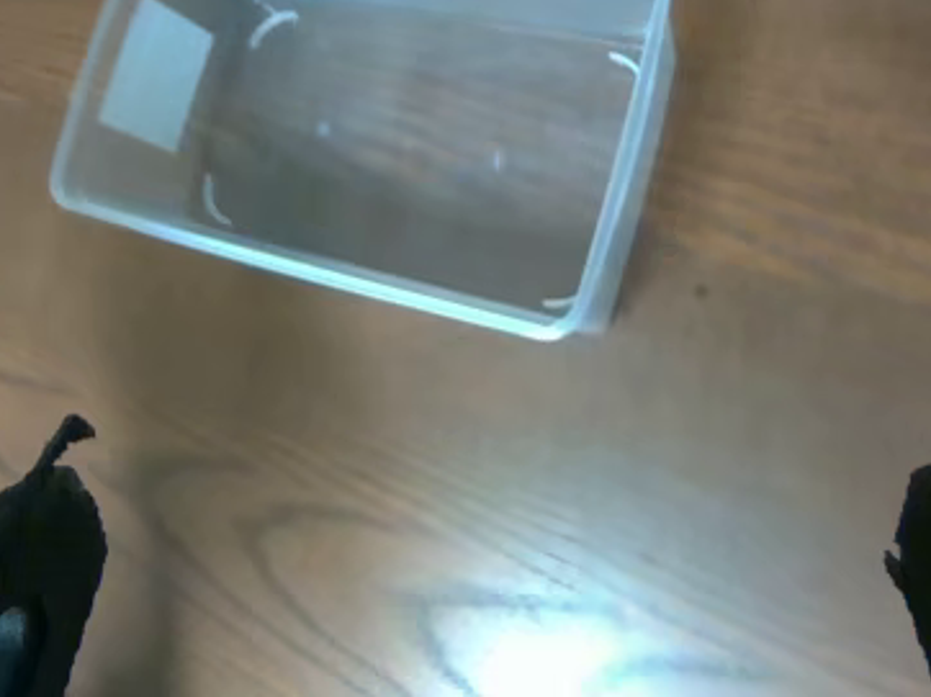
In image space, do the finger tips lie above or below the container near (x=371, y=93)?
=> Below.
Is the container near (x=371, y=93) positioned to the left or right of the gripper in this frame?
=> Left.
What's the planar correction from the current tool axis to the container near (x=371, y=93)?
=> Left by 7.7 cm / down by 6.6 cm.
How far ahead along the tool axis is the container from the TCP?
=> 43.2 cm.
